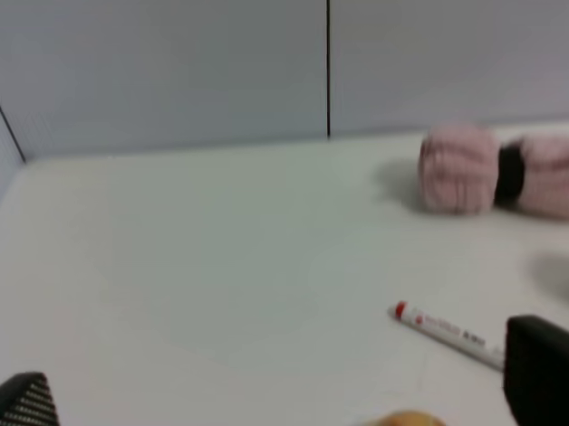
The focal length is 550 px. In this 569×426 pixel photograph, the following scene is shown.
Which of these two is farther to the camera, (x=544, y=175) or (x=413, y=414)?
(x=544, y=175)

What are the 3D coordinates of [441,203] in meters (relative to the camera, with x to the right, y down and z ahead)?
(0.174, -0.010, 0.611)

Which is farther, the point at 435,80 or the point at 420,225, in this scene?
the point at 435,80

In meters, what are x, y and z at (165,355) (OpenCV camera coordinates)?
(-0.106, 0.127, 0.493)

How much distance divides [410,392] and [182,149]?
1.479ft

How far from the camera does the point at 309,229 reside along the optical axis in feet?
2.025

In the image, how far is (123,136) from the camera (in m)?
0.746

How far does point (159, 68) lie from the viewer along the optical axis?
68.7 centimetres

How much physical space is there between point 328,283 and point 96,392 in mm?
233

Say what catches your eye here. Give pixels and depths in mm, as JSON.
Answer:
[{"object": "red-capped white marker", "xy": [447, 332], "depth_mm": 483}]

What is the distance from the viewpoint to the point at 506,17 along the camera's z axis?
2.178 feet

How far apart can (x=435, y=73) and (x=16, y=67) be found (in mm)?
521

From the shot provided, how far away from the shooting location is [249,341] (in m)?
0.500

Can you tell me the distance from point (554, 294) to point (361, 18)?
373 millimetres

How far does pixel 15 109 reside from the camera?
2.352ft

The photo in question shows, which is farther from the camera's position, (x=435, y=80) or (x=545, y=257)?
(x=435, y=80)

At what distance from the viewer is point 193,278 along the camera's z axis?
0.565 meters

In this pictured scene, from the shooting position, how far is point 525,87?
72.8 cm
